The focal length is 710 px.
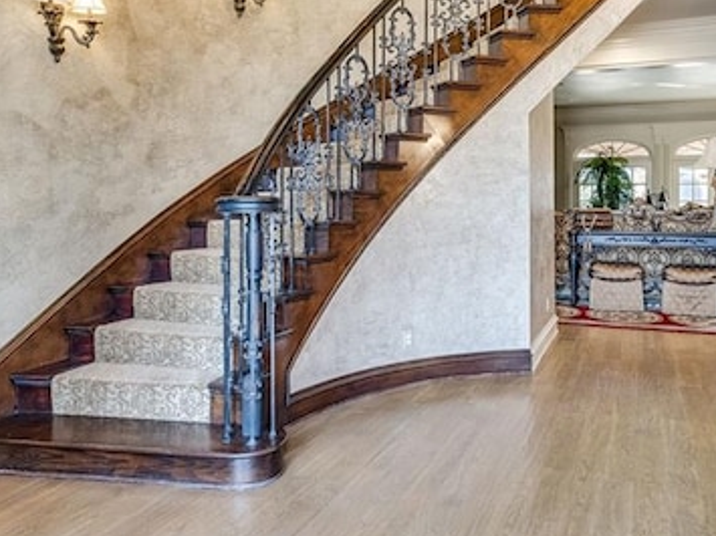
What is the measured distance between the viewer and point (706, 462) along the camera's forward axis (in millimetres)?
3084

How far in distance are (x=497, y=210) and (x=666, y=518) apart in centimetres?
240

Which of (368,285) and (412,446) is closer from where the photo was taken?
(412,446)

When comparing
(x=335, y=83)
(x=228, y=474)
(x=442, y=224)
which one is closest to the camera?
(x=228, y=474)

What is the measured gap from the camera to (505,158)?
4518mm

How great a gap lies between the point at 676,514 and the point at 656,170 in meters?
11.4

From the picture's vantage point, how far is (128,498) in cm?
293

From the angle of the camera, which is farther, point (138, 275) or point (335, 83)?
point (335, 83)

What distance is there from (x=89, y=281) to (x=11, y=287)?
488mm

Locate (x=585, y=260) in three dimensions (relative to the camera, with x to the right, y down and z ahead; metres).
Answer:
(2.54, -0.08, 7.69)

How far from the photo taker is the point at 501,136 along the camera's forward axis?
4.51 metres

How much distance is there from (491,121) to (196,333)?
2.26 meters

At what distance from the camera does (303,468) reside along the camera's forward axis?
3190 mm

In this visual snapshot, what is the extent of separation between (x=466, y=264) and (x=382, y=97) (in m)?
1.22

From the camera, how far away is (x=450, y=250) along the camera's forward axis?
459cm

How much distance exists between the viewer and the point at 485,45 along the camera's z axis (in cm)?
533

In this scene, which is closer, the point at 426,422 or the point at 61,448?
the point at 61,448

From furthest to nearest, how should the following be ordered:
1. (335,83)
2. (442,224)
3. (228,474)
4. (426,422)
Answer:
(335,83) > (442,224) > (426,422) > (228,474)

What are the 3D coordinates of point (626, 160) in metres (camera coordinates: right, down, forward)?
(5.08, -2.04, 12.90)

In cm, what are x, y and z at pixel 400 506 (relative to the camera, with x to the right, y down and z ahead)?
(17, 91, 275)

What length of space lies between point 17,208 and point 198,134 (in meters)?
1.40

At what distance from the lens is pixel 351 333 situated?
4.29 m

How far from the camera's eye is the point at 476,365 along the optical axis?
4.69 metres
